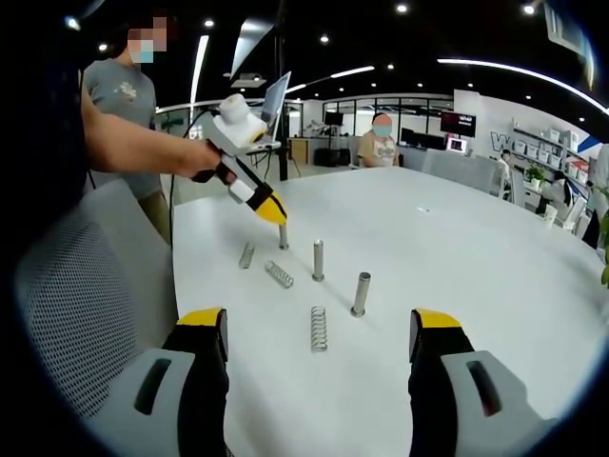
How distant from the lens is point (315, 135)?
196.36 inches

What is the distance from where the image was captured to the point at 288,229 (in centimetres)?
40.3

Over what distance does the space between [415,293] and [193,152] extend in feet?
1.195

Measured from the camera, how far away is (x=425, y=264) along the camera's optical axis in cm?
29.0

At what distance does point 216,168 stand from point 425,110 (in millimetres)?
5934

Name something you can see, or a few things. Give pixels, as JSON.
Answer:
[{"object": "mesh chair", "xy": [87, 305]}]

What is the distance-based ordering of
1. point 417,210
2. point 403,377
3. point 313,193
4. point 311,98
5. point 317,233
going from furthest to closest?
1. point 311,98
2. point 313,193
3. point 417,210
4. point 317,233
5. point 403,377

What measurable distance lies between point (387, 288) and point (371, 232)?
163 millimetres

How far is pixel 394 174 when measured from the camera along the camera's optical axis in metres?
0.948

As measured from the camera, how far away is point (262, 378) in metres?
0.139

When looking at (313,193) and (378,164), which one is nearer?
(313,193)

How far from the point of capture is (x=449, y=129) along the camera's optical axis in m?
2.730

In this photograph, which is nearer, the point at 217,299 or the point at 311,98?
the point at 217,299

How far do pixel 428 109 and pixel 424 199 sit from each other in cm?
538.8

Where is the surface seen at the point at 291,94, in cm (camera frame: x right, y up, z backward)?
(-62.4, 381.9, -499.9)

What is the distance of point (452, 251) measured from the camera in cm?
31.6

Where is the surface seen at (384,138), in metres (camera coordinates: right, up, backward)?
(0.815, 0.984, -2.038)

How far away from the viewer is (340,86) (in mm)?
4857
